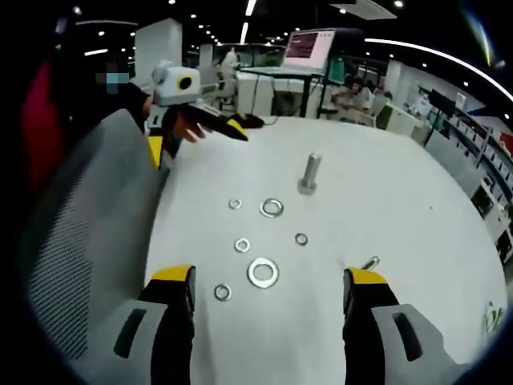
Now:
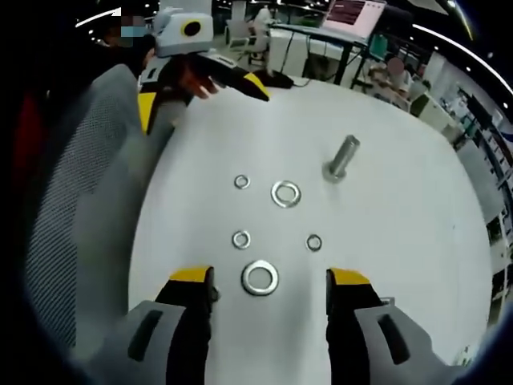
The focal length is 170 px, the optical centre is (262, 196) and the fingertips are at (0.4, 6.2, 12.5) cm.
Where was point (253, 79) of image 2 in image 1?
[234, 124]
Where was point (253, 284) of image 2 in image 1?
[257, 278]
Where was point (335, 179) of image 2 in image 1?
[309, 190]
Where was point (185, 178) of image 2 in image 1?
[187, 206]
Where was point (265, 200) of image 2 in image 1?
[256, 215]
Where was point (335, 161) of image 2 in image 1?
[305, 177]
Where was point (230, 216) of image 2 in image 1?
[228, 229]
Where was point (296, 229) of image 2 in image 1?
[285, 232]
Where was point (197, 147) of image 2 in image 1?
[193, 182]
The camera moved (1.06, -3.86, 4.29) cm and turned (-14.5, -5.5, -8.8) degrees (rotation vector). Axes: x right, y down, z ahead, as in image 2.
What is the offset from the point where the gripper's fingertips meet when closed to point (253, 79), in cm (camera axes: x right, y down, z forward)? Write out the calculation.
Same point in image 1: (234, 124)
Lens distortion: too large to triangulate
Depth ≈ 17.2 cm
Right of the camera ≈ -1.1 cm
Down from the camera ≈ -14.3 cm
Offset = (right, down, depth) − fingertips = (-1.1, -14.3, 17.2) − (0.4, 6.2, 12.5) = (-1.5, -20.5, 4.7) cm
Between the fingers? no
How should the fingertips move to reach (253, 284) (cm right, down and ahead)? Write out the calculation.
Same point in image 1: (257, 278)
Lens distortion: small
With the camera's turn undone = (257, 278) rotated by (14.5, 5.5, 8.8) degrees = (265, 230)
Shift in y = 230 − 284 = -54 px
Pixels from centre = 230 − 196 = 34 px
Depth = (focal length × move down − pixels from centre × move ahead) ÷ shift = (170 × (-3.86) − 34 × 4.29) ÷ (-54) = (-656.2 − 145.86) ÷ (-54) = -802.06 ÷ (-54) = 14.9 cm
Right of the camera ≈ -0.9 cm
Down from the camera ≈ 8.5 cm
Offset = (right, down, depth) − fingertips = (-0.9, 8.5, 14.9) − (0.4, 6.2, 12.5) = (-1.3, 2.3, 2.4) cm
Between the fingers? no
